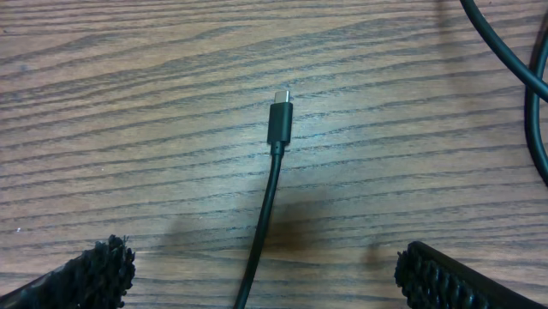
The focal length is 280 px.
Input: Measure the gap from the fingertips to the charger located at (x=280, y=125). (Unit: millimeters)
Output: ~65 millimeters
